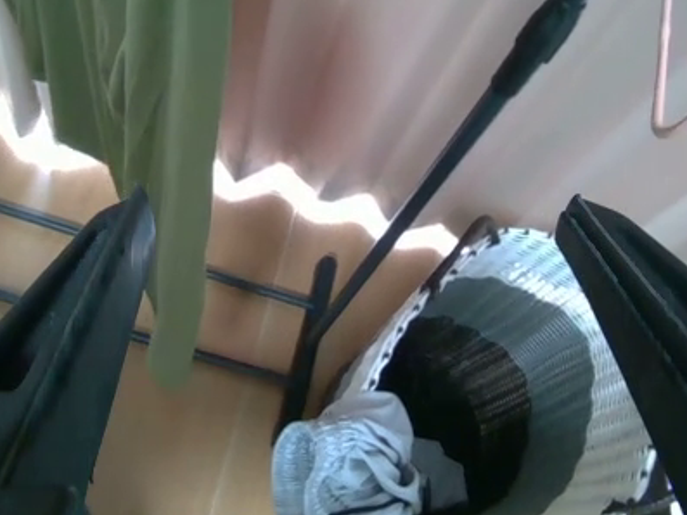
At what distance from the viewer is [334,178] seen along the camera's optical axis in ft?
3.578

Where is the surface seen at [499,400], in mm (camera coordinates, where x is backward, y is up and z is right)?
(-1036, -259, 281)

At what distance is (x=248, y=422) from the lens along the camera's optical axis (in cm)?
97.0

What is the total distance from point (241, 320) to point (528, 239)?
0.512 meters

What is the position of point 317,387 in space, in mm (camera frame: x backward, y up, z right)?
(-1025, -237, -47)

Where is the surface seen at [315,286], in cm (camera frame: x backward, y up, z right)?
(-107.7, -5.5, -5.3)

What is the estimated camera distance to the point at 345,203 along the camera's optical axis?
3.775 ft

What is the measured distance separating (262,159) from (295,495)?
673 millimetres

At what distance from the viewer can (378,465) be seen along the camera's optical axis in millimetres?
544

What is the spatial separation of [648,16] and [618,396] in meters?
0.516

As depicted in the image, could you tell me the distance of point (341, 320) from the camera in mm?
1082

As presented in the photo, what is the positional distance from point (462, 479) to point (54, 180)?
2.963 ft

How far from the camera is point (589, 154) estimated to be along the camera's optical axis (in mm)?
950

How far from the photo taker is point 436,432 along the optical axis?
1.047 meters

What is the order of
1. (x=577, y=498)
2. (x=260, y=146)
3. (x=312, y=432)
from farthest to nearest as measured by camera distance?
(x=260, y=146) → (x=577, y=498) → (x=312, y=432)

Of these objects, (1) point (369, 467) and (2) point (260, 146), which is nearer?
(1) point (369, 467)

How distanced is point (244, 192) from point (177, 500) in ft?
1.846

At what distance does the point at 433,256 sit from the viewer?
1190 mm

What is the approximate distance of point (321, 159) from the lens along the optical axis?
40.90 inches

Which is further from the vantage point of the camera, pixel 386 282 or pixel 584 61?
pixel 386 282

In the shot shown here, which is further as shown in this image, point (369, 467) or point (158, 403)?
point (158, 403)

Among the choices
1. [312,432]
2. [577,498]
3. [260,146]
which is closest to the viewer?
[312,432]

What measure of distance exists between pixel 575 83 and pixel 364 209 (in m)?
0.471
